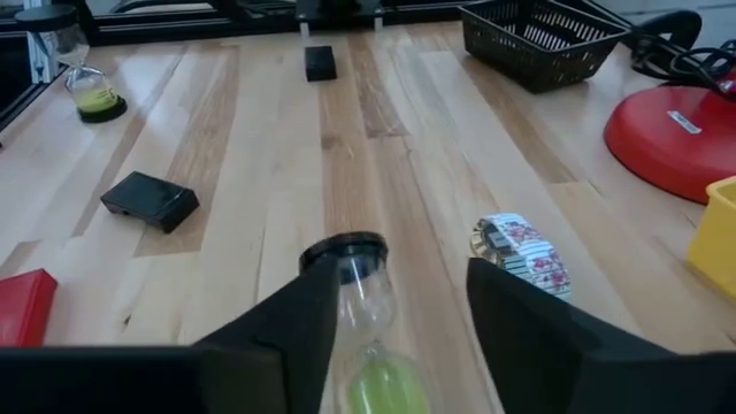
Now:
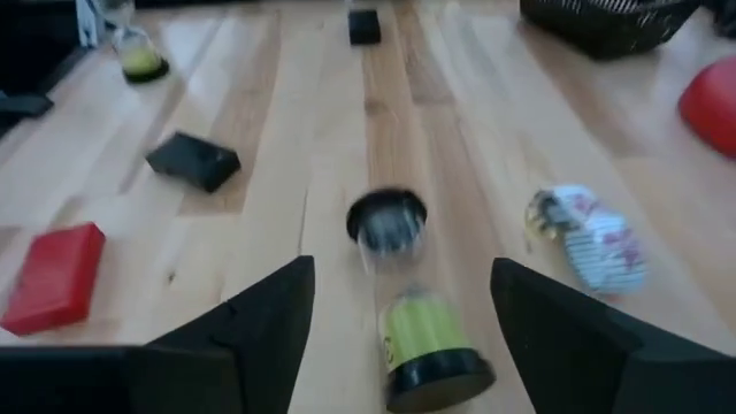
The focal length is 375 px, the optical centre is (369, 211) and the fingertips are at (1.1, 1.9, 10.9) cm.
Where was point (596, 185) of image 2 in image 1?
[531, 211]
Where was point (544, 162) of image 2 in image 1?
[488, 190]
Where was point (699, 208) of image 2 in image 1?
[621, 229]
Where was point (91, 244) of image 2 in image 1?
[42, 290]
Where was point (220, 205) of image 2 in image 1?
[178, 245]
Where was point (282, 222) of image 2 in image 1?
[239, 261]
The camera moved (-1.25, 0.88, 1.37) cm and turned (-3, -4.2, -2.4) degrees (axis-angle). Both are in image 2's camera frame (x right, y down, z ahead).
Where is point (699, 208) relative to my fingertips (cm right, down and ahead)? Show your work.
Match in image 1: (621, 229)
Lens distortion: small
Without the rotation = (621, 229) rotated by (3, 4.2, 2.4) degrees = (662, 221)
Shift in x = 662 - 699 = -37 px
Pixels from centre = 662 - 369 = 293 px
Depth = (focal length · move right - pixels from centre · move ahead) / shift = (375 · (-1.25) - 293 · 1.37) / (-37) = (-468.75 - 401.41) / (-37) = -870.16 / (-37) = 23.5 cm
Right of the camera ≈ 20.9 cm
Down from the camera ≈ -0.2 cm
From the fingertips = (right, down, depth) - fingertips = (20.9, -0.2, 23.5) - (1.1, 1.9, 10.9) = (19.8, -2.1, 12.6) cm
Between the fingers? no
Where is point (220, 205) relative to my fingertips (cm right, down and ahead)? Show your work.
Match in image 1: (178, 245)
Lens distortion: small, but the parallax is too slight for a reliable depth
Depth ≈ 25.9 cm
Right of the camera = (x - centre x) · depth / focal length = (220 - 369) · 25.9 / 375 = -10.3 cm
Down from the camera = (y - centre y) · depth / focal length = (205 - 211) · 25.9 / 375 = -0.4 cm
From the fingertips = (right, down, depth) - fingertips = (-10.3, -0.4, 25.9) - (1.1, 1.9, 10.9) = (-11.4, -2.3, 15.0) cm
Between the fingers? no
